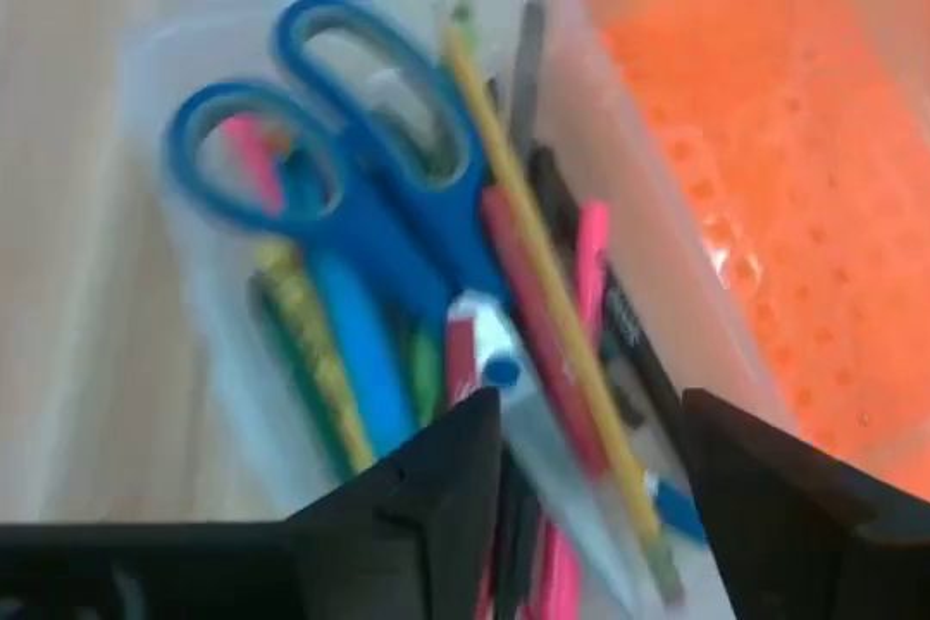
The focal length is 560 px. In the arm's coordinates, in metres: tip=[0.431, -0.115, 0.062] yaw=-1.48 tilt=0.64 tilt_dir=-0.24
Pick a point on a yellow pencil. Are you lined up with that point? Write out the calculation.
Yellow pencil: pixel (627, 467)
Where the gripper would land if lowered vertically: (537, 422)
Gap right in the image ≈ 0.024 m
Gap up in the image ≈ -0.012 m
Image right, in the arm's axes = (cos(yaw), sin(yaw)) = (cos(-1.48), sin(-1.48)) = (0.091, -0.996)
Image up, in the arm's axes = (-sin(yaw), cos(yaw)) = (0.996, 0.091)
Move = gap right * image right + gap up * image up = 0.024 * (0.091, -0.996) + (-0.012) * (0.996, 0.091) = (-0.010, -0.025) m
New position = tip + move = (0.431, -0.115) + (-0.010, -0.025) = (0.421, -0.140) m
Distance to move = sqrt((-0.010)^2 + (-0.025)^2) = 0.027 m
Lined up (within 0.02 m)? 0.027 >= 0.02, so no
